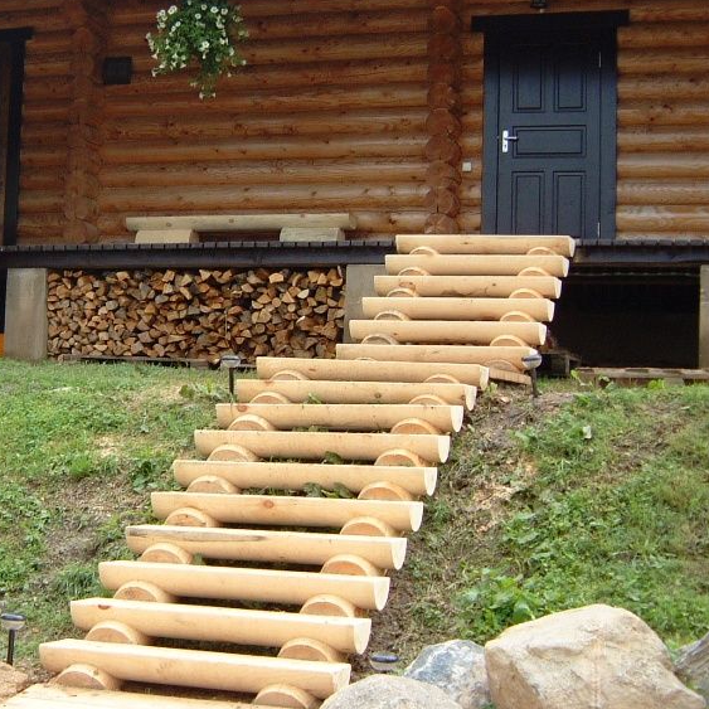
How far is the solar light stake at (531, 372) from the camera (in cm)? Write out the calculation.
Opposite edges: (537, 351), (532, 398)
Real size: about 27.4 cm
Size in the image = sqrt((537 - 532)^2 + (398 - 351)^2) = 47 px
Focal length: about 1300 px
Depth = focal length * real size / size in the image = 1300 * 27.4 / 47 = 757.9 cm
